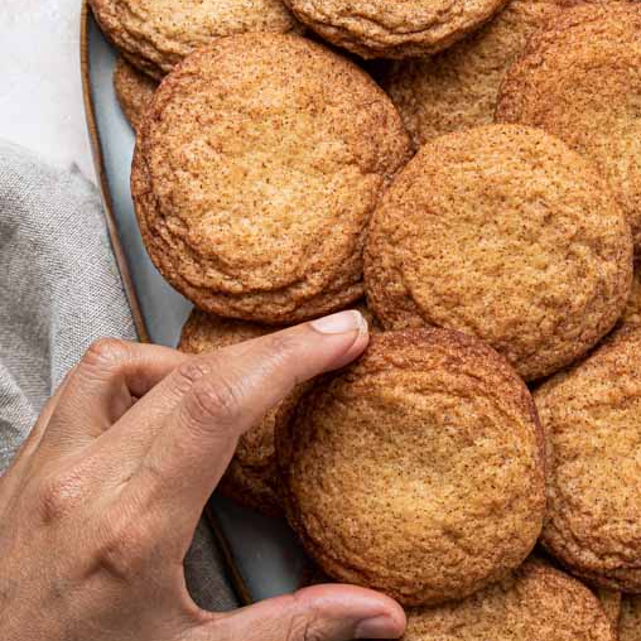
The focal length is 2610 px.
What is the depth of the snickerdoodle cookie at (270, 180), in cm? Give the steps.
Edge pixels: (270, 33), (270, 327)
Actual size ≈ 8.4 cm
Size in pixels = 327 - 33 = 294 px
Distance from the camera = focal length × actual size / size in pixels = 2610 × 8.4 / 294 = 74.6 cm
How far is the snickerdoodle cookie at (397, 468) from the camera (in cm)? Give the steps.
Edge pixels: (412, 328), (412, 608)
Actual size ≈ 7.9 cm
Size in pixels = 608 - 328 = 280 px
Distance from the camera = focal length × actual size / size in pixels = 2610 × 7.9 / 280 = 73.6 cm
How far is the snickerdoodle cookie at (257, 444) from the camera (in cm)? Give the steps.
Edge pixels: (219, 319), (256, 508)
Actual size ≈ 5.6 cm
Size in pixels = √((256 - 219)² + (508 - 319)²) = 193 px
Distance from the camera = focal length × actual size / size in pixels = 2610 × 5.6 / 193 = 75.7 cm
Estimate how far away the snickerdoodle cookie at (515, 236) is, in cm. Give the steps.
Edge pixels: (363, 253), (633, 251)
Actual size ≈ 7.6 cm
Size in pixels = √((633 - 363)² + (253 - 251)²) = 270 px
Distance from the camera = focal length × actual size / size in pixels = 2610 × 7.6 / 270 = 73.5 cm
